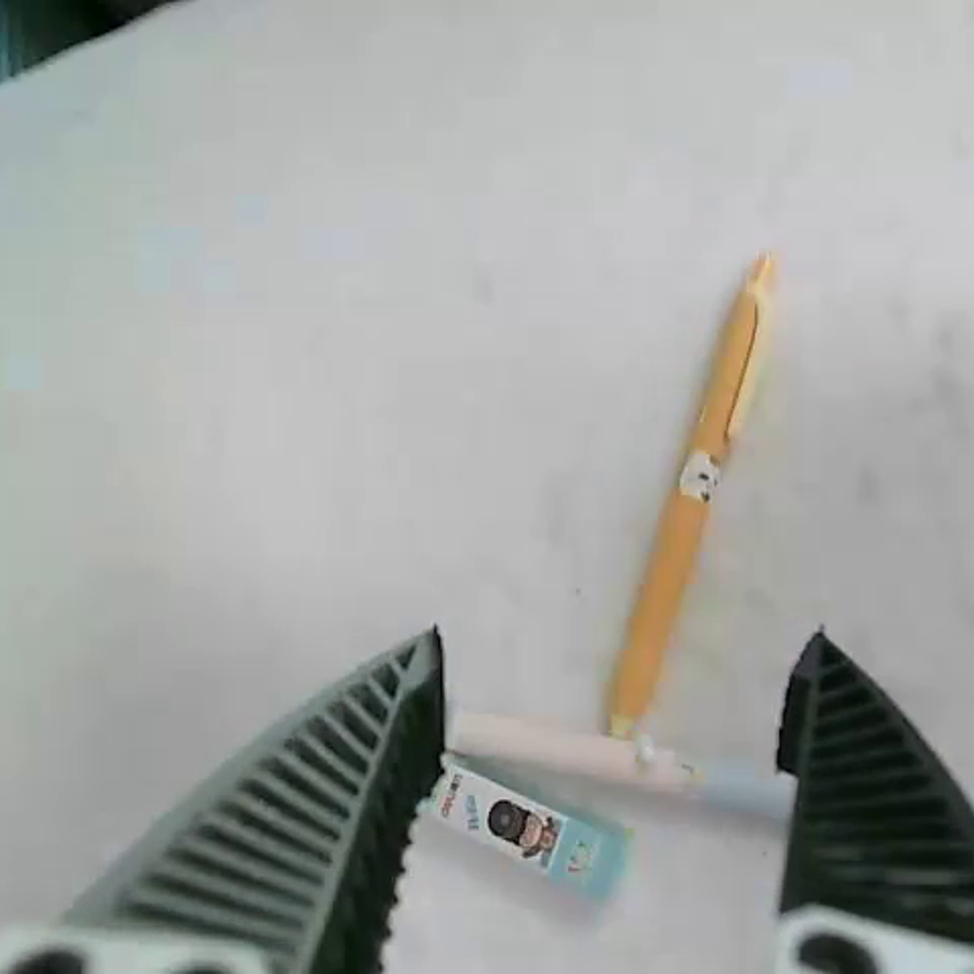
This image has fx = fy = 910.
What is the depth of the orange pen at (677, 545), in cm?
26.4
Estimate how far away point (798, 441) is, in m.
0.261
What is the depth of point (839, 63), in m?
0.284
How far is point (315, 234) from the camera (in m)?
0.322
